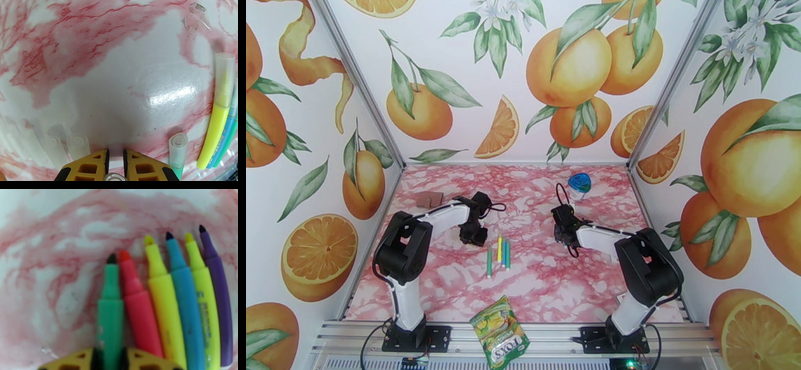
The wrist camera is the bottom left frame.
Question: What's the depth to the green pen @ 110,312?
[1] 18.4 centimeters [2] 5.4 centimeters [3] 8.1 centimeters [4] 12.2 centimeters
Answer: [3]

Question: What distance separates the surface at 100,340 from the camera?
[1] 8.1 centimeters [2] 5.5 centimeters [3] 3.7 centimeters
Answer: [1]

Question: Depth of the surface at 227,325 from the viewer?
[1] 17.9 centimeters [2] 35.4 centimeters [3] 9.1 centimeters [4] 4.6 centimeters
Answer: [3]

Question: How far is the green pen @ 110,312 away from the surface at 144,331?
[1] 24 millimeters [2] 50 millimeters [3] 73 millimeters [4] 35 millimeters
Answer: [1]

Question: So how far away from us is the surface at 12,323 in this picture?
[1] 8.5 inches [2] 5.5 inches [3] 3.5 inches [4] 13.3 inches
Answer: [3]

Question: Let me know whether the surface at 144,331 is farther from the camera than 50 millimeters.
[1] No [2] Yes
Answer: [2]

